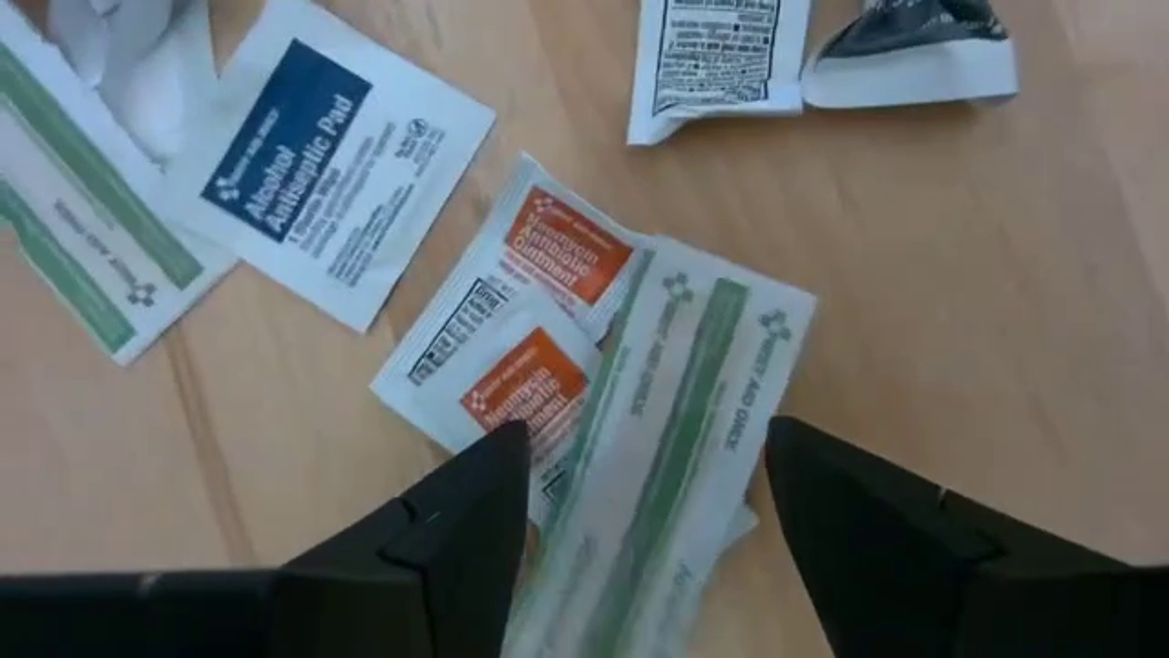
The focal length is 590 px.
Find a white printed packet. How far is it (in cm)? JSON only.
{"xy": [315, 176], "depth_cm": 11.6}
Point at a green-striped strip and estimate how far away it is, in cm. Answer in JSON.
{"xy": [86, 167], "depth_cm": 11.9}
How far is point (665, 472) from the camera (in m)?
0.109
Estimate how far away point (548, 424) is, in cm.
11.2
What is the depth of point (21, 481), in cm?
12.2
